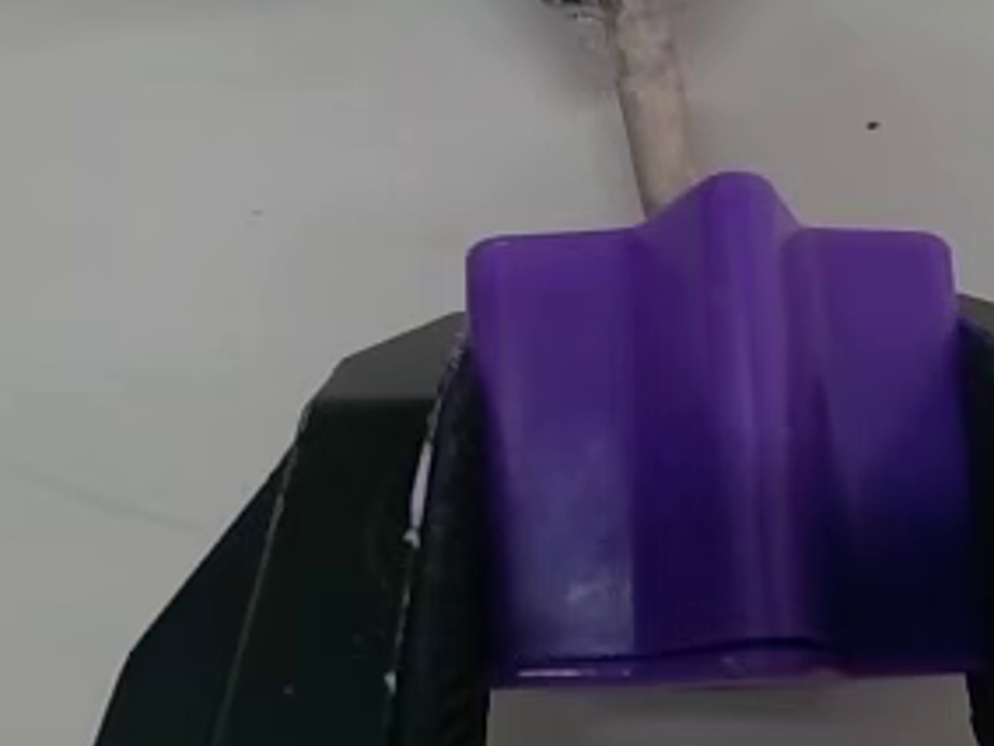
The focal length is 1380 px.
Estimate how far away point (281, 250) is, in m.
0.115
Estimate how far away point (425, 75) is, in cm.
12.1
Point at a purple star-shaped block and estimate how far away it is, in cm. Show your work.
Pixel: (719, 436)
Endpoints: (705, 181), (733, 681)
Size in pixels = √((733 − 705)² + (681 − 181)²) = 501 px
Actual size ≈ 2.9 cm
Distance from the camera = focal length × actual size ÷ size in pixels = 1380 × 2.9 ÷ 501 = 8.0 cm
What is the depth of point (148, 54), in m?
0.123
